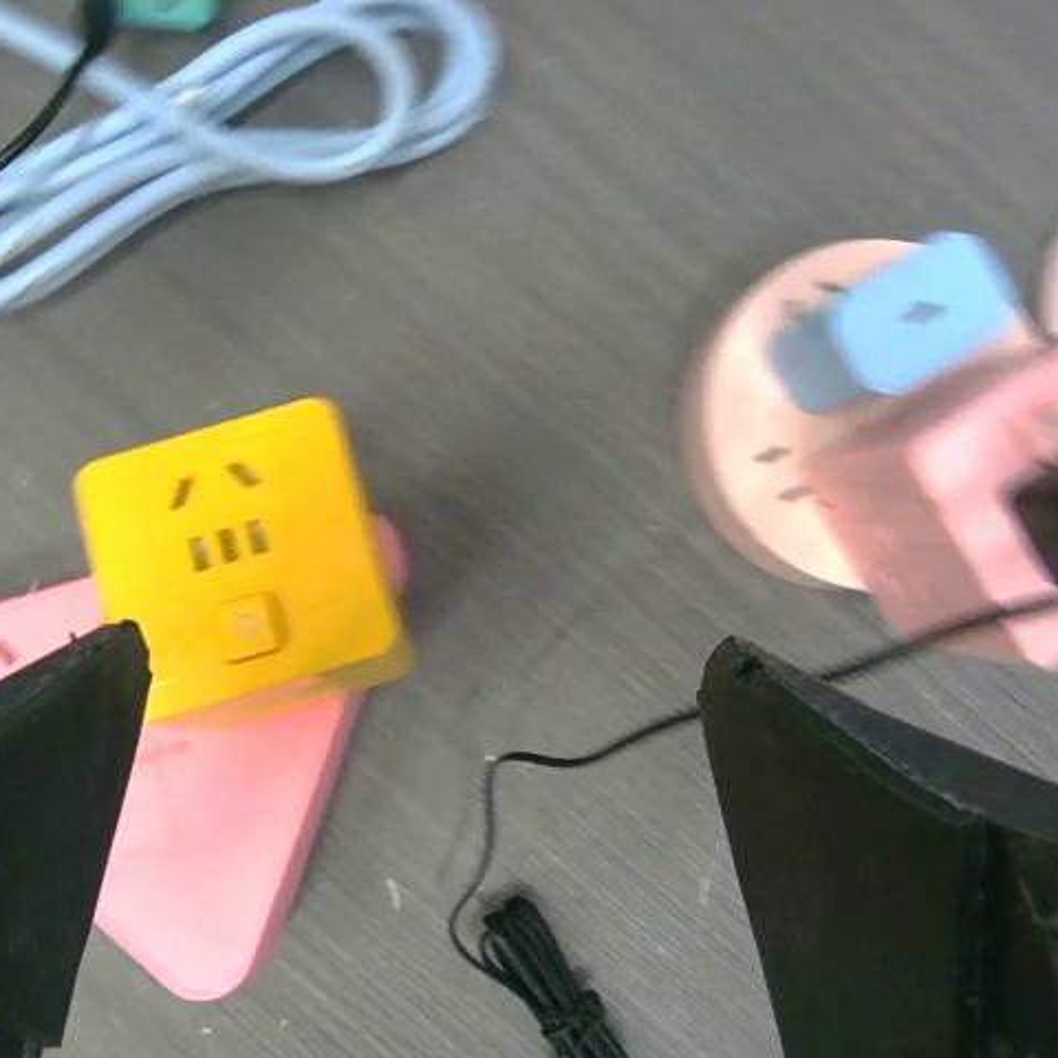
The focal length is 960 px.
If the image were flipped top to bottom before planning, on which side, right or left, would the yellow cube at (225,519) appear? left
Which way does the pink power strip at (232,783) travel if it's shoved inward, toward the photo's middle, right or left? right
If a curtain were drawn across the photo starting from the left edge, would the yellow cube at (225,519) be hidden before the centre is? yes
